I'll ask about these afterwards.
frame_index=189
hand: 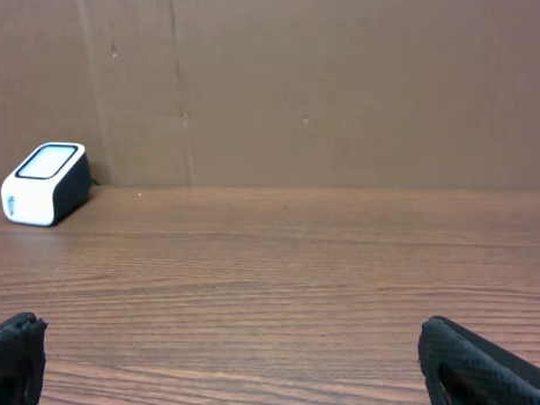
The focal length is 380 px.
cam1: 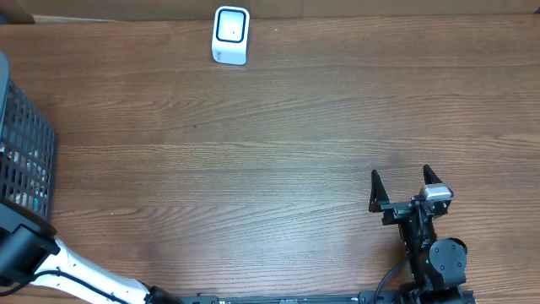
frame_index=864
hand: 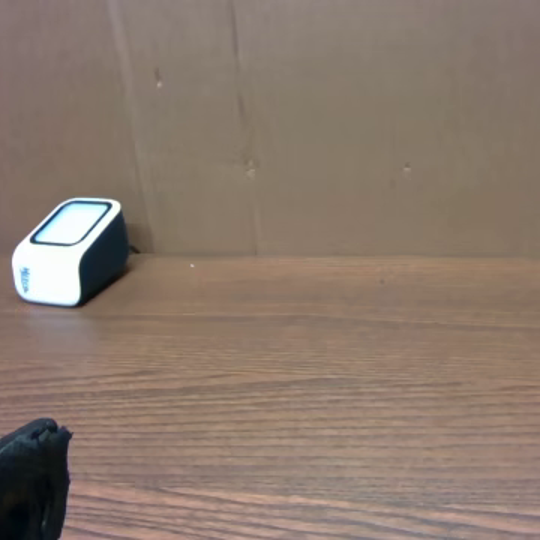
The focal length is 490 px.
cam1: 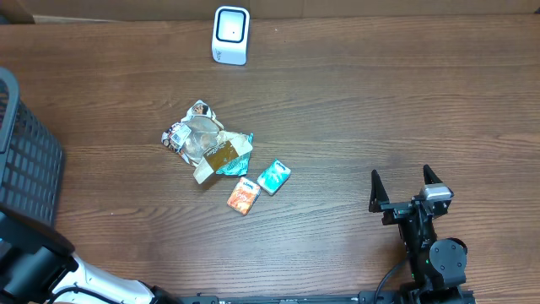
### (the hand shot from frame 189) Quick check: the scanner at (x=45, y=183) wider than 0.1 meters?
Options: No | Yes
Yes

